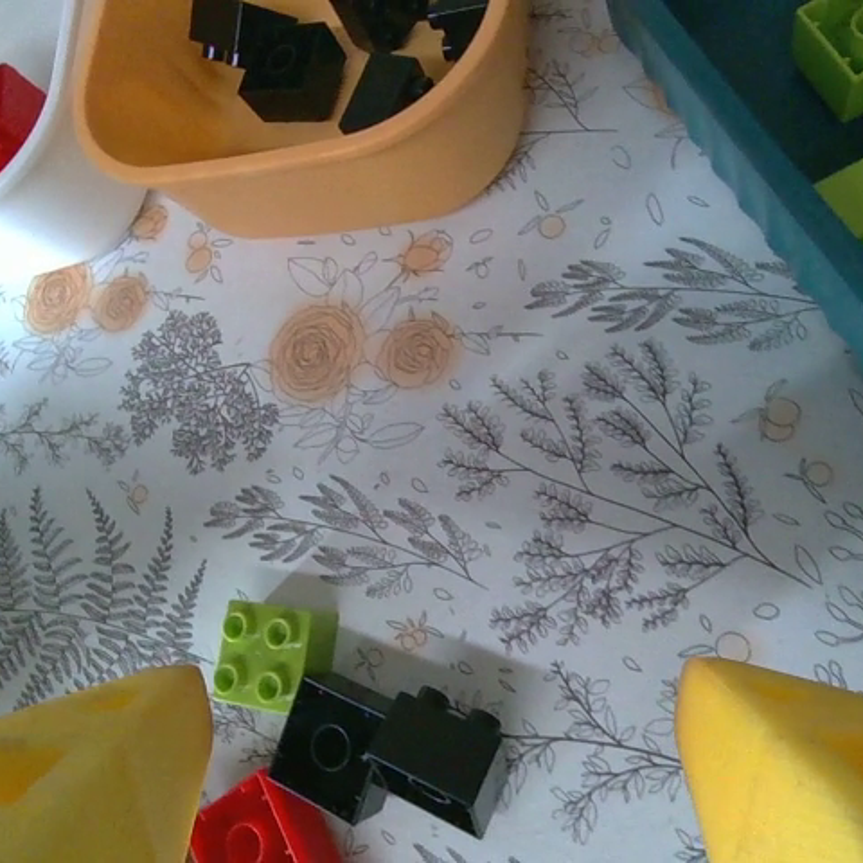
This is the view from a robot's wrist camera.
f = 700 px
1. Cropping away the half of the image without the small green brick at (275,646), which half would be kept, right or left?
left
2. Turn this picture through a half turn: is the orange container at (164,117) then on the left or right of it?
right
3. If the robot's rightward approach in the camera view was meant to end in line with the small green brick at (275,646), which error did it make, overshot or stopped short?
overshot
